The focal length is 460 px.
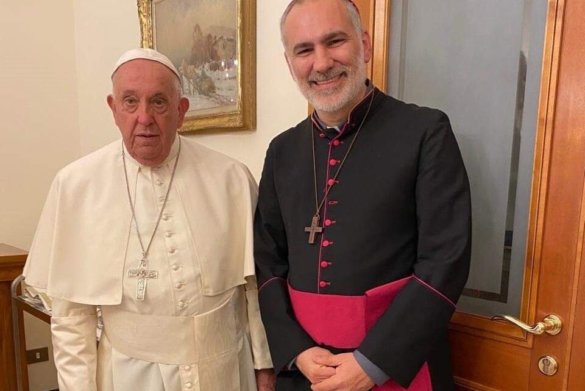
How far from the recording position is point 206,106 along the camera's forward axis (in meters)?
2.33

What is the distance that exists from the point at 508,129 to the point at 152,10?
7.12 ft

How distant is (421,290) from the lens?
1.13m

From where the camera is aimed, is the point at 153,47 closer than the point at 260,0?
No

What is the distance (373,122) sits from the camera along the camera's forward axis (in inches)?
50.9

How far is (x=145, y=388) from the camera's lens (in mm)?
1427

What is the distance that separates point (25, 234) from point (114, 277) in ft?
8.13

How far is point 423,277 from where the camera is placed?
44.9 inches

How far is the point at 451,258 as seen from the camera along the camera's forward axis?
112 centimetres

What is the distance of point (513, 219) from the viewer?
1340mm

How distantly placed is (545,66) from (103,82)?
2.96m

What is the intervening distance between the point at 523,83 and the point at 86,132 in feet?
10.4

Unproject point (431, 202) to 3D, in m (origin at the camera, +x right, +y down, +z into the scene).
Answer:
(0.35, 0.02, 1.15)

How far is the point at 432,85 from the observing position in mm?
1488

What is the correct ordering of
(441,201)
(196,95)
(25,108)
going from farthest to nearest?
(25,108) → (196,95) → (441,201)

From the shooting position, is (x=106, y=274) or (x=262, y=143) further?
(x=262, y=143)

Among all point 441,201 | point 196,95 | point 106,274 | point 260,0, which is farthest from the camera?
point 196,95

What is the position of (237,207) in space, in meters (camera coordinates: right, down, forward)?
(-0.19, 0.04, 1.57)

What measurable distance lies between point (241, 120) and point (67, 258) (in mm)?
983

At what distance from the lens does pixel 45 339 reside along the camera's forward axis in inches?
136

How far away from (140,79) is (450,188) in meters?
0.93

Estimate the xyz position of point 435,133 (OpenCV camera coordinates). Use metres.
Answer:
(0.37, -0.16, 1.18)

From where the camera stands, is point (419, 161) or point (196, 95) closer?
point (419, 161)
